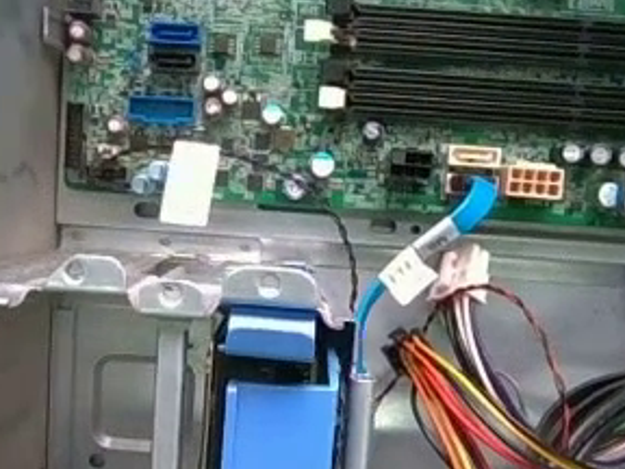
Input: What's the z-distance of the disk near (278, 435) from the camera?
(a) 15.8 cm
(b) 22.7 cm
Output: (a) 15.8 cm
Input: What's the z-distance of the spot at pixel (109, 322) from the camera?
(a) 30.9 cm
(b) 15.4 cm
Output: (a) 30.9 cm
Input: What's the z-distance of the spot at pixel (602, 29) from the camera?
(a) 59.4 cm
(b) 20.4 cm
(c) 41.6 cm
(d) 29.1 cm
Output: (d) 29.1 cm
